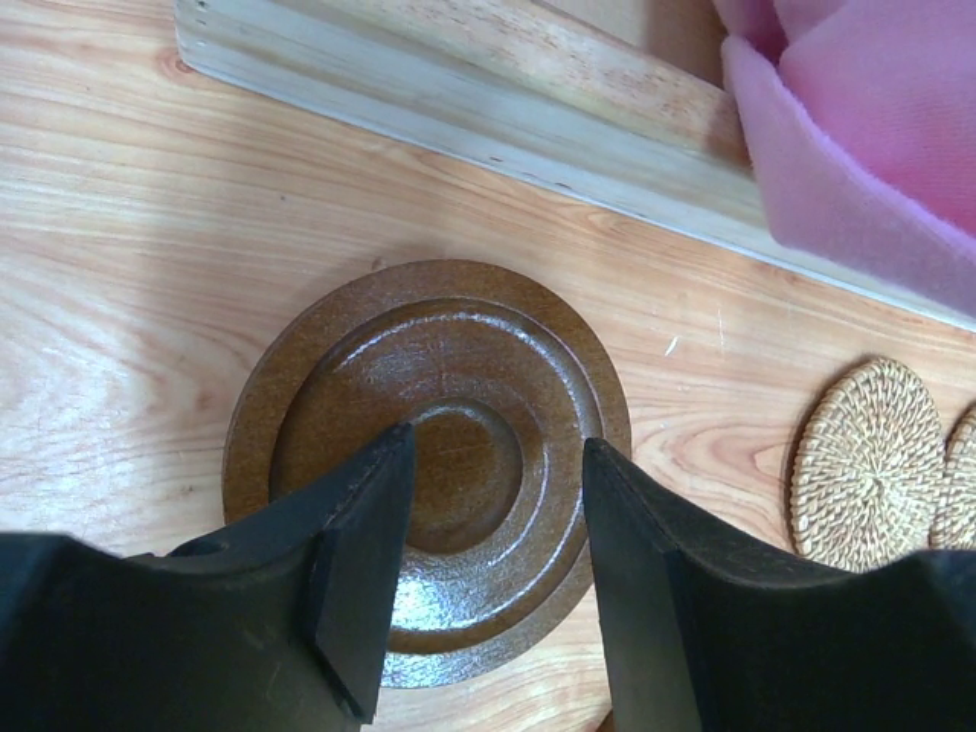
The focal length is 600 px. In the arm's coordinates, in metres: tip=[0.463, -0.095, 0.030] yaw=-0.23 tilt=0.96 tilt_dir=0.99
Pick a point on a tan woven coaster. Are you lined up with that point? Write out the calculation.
Tan woven coaster: pixel (870, 468)
Where the gripper would land, going straight down: (485, 442)
Offset right in the image ≈ 0.175 m
Offset up in the image ≈ -0.018 m
Image right, in the arm's axes = (cos(yaw), sin(yaw)) = (cos(-0.23), sin(-0.23)) = (0.974, -0.228)
Image up, in the arm's axes = (-sin(yaw), cos(yaw)) = (0.228, 0.974)
Move = offset right · image right + offset up · image up = 0.175 · (0.974, -0.228) + (-0.018) · (0.228, 0.974) = (0.166, -0.057) m
New position = tip + move = (0.463, -0.095) + (0.166, -0.057) = (0.629, -0.152) m
Length of the move = √(0.166² + (-0.057)²) = 0.176 m
Lined up (within 0.02 m)? 0.176 ≥ 0.02, so no
